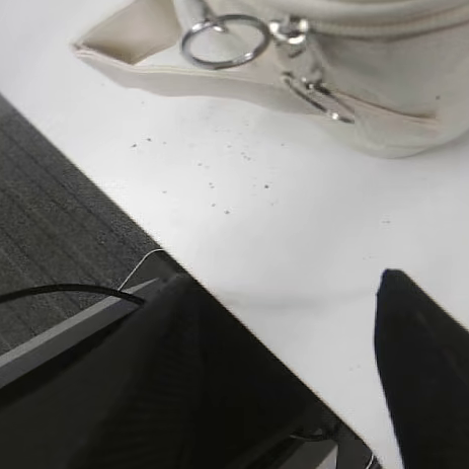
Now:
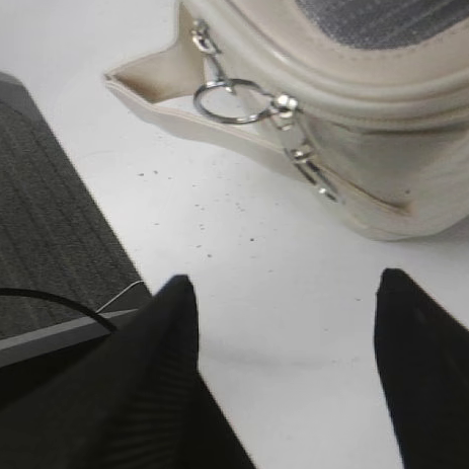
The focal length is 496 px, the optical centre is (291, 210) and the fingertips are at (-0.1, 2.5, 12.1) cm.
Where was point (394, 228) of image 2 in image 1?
[417, 143]
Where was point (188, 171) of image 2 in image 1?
[183, 131]
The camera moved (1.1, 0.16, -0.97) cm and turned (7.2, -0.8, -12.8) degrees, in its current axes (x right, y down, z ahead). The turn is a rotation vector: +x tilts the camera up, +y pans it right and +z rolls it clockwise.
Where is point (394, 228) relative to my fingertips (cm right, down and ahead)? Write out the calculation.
Match in image 1: (417, 143)
Lens distortion: small
With the camera's turn undone = (417, 143) rotated by (-7.2, 0.8, 12.8) degrees = (428, 235)
Disparity in x = 428 − 394 = 34 px
Pixels from centre = 428 − 291 = 137 px
Depth = (focal length × move right − pixels from centre × move ahead) / disparity = (496 × 1.1 − 137 × (-0.97)) / 34 = (545.6 − (-132.89)) / 34 = 678.49 / 34 = 20.0 cm
Right of the camera = (x − centre x) × depth / focal length = (394 − 291) × 20.0 / 496 = 4.2 cm
Down from the camera = (y − centre y) × depth / focal length = (228 − 210) × 20.0 / 496 = 0.7 cm
Offset = (right, down, depth) − fingertips = (4.2, 0.7, 20.0) − (-0.1, 2.5, 12.1) = (4.3, -1.8, 7.9) cm
Between the fingers? no
